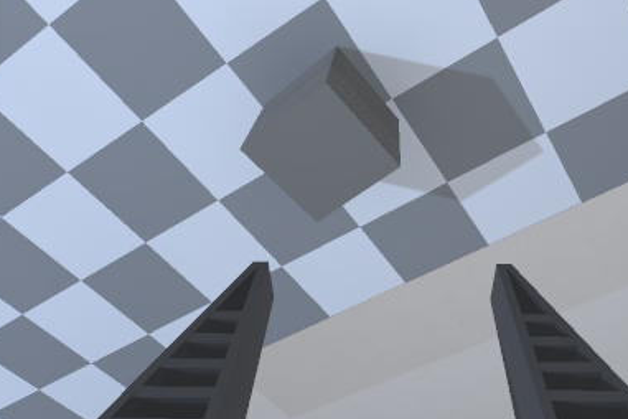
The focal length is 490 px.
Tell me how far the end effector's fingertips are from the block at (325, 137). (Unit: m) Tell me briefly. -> 0.045 meters.
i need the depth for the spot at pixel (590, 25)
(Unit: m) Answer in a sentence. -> I'd estimate 0.159 meters.
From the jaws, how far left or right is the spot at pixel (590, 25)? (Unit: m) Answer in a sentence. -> I'd say 0.068 meters right.
